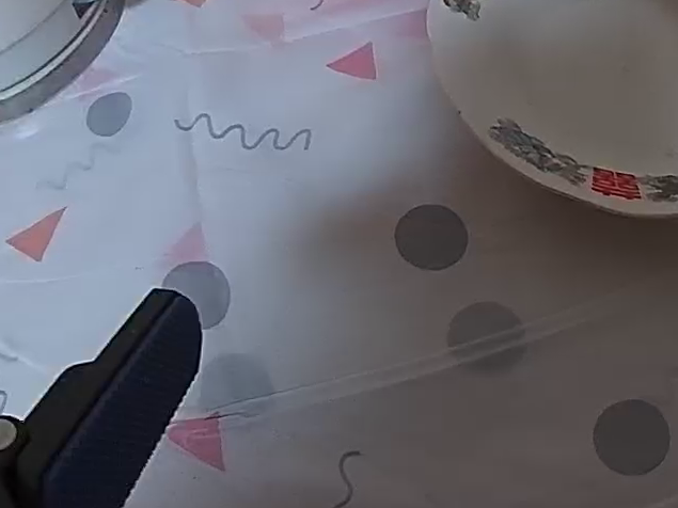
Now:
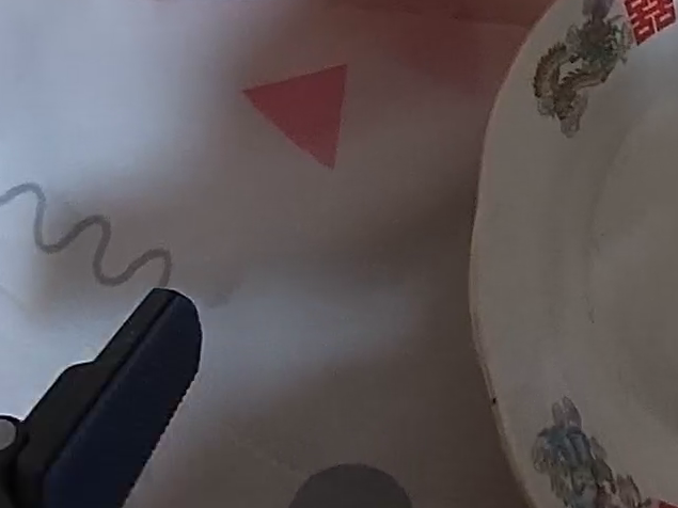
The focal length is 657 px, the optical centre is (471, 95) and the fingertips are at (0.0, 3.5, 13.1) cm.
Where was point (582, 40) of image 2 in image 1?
out of view
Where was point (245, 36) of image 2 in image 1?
[323, 47]
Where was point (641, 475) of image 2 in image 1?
[577, 157]
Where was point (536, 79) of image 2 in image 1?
[445, 0]
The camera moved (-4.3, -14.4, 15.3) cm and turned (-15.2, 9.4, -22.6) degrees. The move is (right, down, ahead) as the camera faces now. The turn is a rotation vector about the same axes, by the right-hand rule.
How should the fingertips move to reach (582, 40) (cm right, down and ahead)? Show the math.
In image 1: out of view, so can't triangulate
Depth ≈ 17.3 cm
Right of the camera = (x - centre x) × depth / focal length = (582 - 471) × 17.3 / 657 = 2.9 cm
Down from the camera = (y - centre y) × depth / focal length = (40 - 95) × 17.3 / 657 = -1.4 cm
From the fingertips = (right, down, depth) - fingertips = (2.9, -1.4, 17.3) - (0.0, 3.5, 13.1) = (2.9, -4.9, 4.2) cm
Would the fingertips close on that exact spot? no
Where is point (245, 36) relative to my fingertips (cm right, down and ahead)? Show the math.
In image 1: (323, 47)
Lens distortion: small
With the camera's turn undone = (323, 47) rotated by (15.2, -9.4, 22.6) degrees = (263, -224)
Parallax in y = -224 - 36 = -260 px
Pixels from centre = -224 - 95 = -319 px
Depth = (focal length × move down - pixels from centre × move ahead) / parallax = (657 × (-14.4) - (-319) × 15.3) / (-260) = (-9460.8 - (-4880.7)) / (-260) = -4580.1 / (-260) = 17.6 cm
Right of the camera ≈ -6.4 cm
Down from the camera ≈ -1.6 cm
From the fingertips = (right, down, depth) - fingertips = (-6.4, -1.6, 17.6) - (0.0, 3.5, 13.1) = (-6.4, -5.1, 4.5) cm
Would the fingertips close on that exact spot? no
